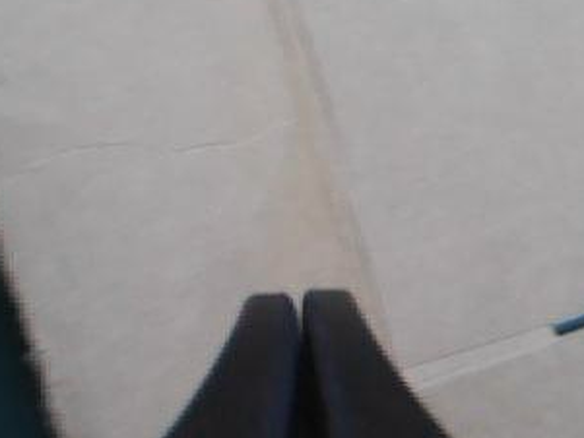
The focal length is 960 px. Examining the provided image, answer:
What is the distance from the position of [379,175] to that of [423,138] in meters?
0.02

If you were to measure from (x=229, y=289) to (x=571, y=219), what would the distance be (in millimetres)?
113

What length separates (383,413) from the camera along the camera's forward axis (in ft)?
0.29

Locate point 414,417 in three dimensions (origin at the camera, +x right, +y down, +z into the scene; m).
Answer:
(0.011, 0.018, 0.088)

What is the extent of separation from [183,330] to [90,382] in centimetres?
2.9

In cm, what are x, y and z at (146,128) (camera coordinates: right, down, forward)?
(-4.1, -2.6, 27.2)

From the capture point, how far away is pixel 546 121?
1.004ft

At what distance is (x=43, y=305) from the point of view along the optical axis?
0.27m

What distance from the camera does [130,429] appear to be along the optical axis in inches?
10.77

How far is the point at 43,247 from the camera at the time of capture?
0.870 feet

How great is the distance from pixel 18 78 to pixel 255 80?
67 mm

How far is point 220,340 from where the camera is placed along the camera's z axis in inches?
11.02

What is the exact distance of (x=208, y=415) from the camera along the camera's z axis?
9.0 cm

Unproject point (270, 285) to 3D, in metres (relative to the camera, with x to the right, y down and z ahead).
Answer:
(-0.006, 0.019, 0.284)

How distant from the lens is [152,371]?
27.5cm

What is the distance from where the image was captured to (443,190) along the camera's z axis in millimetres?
298

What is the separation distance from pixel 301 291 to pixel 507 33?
0.10m

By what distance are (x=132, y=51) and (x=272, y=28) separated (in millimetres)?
42
